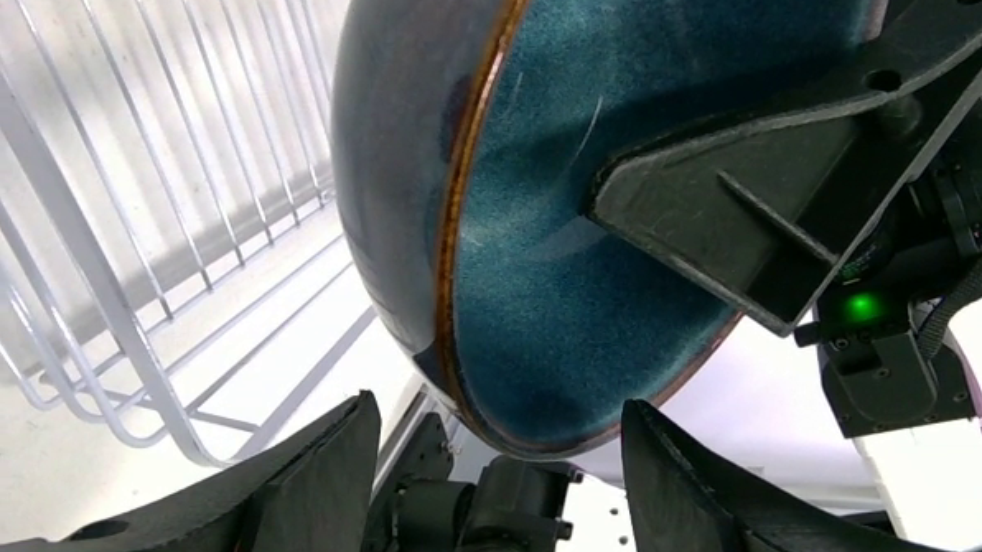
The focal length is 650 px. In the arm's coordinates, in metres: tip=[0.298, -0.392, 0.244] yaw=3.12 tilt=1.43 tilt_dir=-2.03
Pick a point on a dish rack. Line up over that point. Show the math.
Dish rack: pixel (183, 299)
Spot straight below the gripper: (497, 408)
Gap right in the picture ~ 0.115 m, ignoring height (the point only appears left of the landing spot because of the viewpoint)
Gap up in the picture ~ 0.078 m
Picture right, in the arm's axes = (cos(yaw), sin(yaw)) = (cos(3.12), sin(3.12)) = (-1.000, 0.022)
Picture up, in the arm's axes = (-sin(yaw), cos(yaw)) = (-0.022, -1.000)
Move = gap right * picture right + gap up * picture up = 0.115 * (-1.000, 0.022) + 0.078 * (-0.022, -1.000) = (-0.117, -0.075) m
New position = tip + move = (0.298, -0.392) + (-0.117, -0.075) = (0.181, -0.467) m
Distance to move = sqrt((-0.117)**2 + (-0.075)**2) = 0.139 m
Lined up already (within 0.02 m)? 0.139 >= 0.02, so no
